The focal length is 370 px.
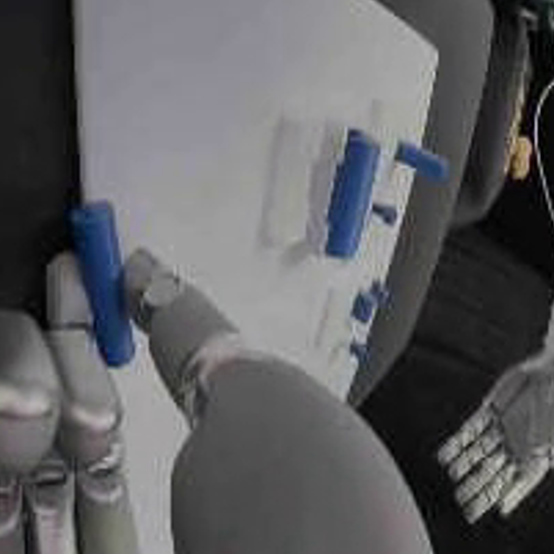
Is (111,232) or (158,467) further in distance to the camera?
(158,467)

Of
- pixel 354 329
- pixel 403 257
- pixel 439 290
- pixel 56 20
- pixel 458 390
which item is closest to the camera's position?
pixel 56 20

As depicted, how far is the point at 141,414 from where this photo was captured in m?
0.178

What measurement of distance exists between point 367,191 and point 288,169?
2.08 inches

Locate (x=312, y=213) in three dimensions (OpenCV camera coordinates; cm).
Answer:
(2.4, -3.3, 24.8)

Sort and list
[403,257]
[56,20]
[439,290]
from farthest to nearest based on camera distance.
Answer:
[439,290] → [403,257] → [56,20]

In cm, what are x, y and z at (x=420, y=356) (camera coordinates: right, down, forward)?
(62.0, 24.4, 157.6)

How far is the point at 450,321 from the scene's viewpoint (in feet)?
6.135

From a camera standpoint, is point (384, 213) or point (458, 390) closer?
point (384, 213)

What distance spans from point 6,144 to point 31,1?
3.7 cm

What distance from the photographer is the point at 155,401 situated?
18.5 cm

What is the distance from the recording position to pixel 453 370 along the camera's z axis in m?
1.572

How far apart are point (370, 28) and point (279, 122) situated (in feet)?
0.337

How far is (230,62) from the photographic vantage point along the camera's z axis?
0.151m

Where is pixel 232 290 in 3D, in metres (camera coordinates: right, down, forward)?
(-0.024, 0.006, 0.207)

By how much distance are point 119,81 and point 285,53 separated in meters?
0.091

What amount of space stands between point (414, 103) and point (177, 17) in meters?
0.283

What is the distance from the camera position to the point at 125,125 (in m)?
0.121

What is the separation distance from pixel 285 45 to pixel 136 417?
167 mm

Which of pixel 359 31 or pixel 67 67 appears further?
pixel 359 31

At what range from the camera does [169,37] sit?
124 millimetres

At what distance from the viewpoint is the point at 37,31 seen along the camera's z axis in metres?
0.090

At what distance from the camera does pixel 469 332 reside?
1.839 metres
